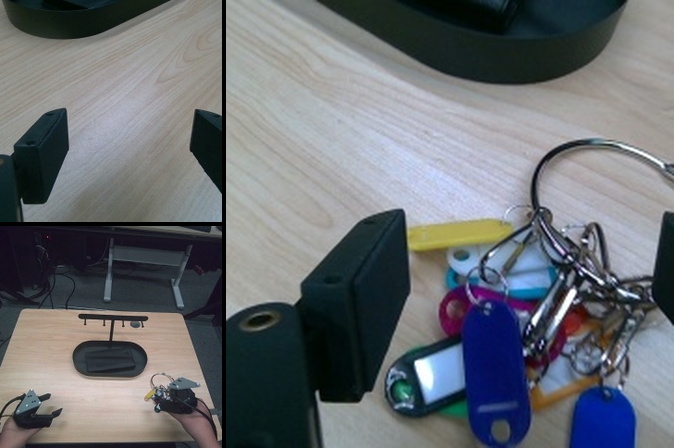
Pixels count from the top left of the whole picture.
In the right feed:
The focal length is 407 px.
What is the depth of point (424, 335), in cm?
15.3
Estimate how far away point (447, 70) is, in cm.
20.4
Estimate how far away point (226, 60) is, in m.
0.19
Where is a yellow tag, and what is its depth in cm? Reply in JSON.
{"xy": [464, 232], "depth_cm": 15.7}
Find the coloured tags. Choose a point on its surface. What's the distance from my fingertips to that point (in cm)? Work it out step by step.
Where the fingertips would meet: pixel (529, 247), depth ≈ 11.2 cm
Coloured tags: pixel (495, 359), depth ≈ 13.3 cm
Ahead = object depth − fingertip depth = 13.3 − 11.2 = 2.1 cm
Right of the fingertips ≈ -0.9 cm
Down from the fingertips ≈ 3.8 cm
Total distance = √(ahead² + right² + down²) = √(2.1² + (-0.9)² + 3.8²) = 4.4 cm
